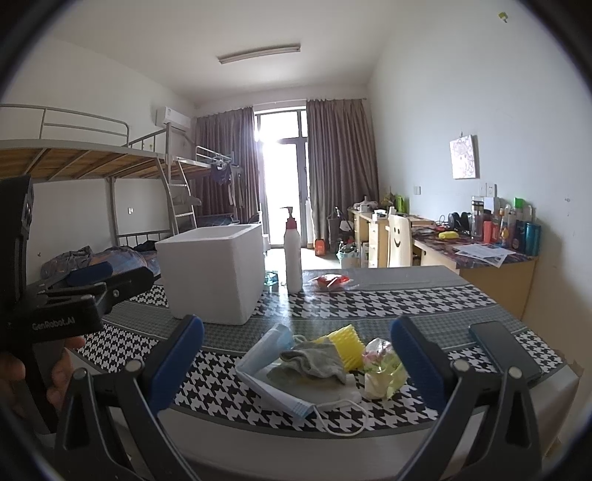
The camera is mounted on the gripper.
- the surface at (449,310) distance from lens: 37 centimeters
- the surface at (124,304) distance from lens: 46 centimeters
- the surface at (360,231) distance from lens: 274 centimeters
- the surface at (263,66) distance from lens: 260 centimeters
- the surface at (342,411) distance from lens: 20 centimeters
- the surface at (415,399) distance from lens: 19 centimeters
